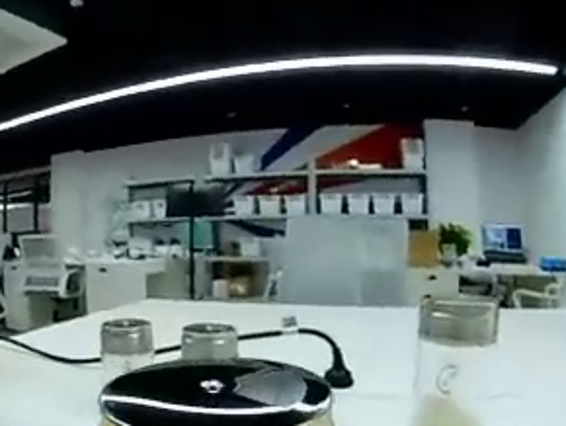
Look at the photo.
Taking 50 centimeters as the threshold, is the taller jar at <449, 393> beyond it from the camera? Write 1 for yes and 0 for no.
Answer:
0
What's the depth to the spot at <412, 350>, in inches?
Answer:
22.3 inches
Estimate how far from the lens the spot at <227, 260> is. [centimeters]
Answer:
535.0 centimeters
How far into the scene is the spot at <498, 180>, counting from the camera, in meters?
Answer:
4.692 meters
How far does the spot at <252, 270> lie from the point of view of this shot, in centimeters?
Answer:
535.9 centimeters
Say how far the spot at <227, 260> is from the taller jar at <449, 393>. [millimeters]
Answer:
5222 millimeters
